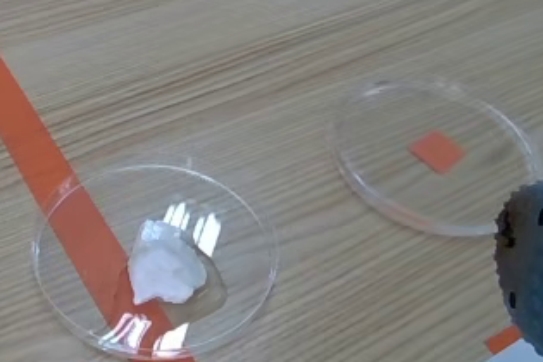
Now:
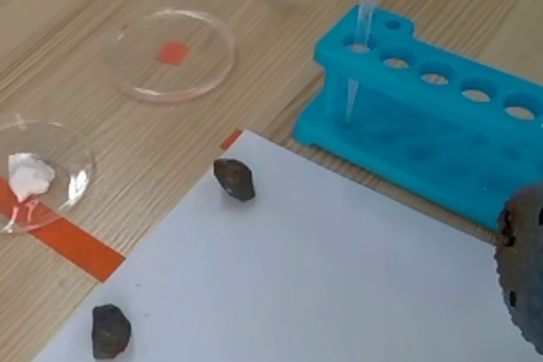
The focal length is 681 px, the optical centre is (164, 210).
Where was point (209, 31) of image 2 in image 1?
[499, 139]
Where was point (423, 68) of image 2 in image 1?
out of view
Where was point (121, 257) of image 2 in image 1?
out of view
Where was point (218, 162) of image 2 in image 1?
out of view
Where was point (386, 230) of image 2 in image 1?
out of view
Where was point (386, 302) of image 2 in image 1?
out of view
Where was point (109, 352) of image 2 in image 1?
out of view
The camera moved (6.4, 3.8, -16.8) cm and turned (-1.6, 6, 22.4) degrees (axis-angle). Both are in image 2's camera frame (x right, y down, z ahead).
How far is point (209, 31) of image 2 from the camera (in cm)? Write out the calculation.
Same point in image 1: (499, 139)
Lens distortion: small
Corrected for the turn = (499, 139) rotated by (1.6, -6, -22.4) degrees = (365, 19)
Shift in x = 365 - 209 = 156 px
Pixels from centre = 365 - 164 = 201 px
Depth = (focal length × move right - pixels from centre × move ahead) / shift = (681 × 6.4 - 201 × (-16.8)) / 156 = (4358.4 - (-3376.8)) / 156 = 7735.2 / 156 = 49.6 cm
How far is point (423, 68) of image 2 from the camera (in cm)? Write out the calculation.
Same point in image 1: out of view, so can't triangulate
Estimated depth ≈ 34.9 cm
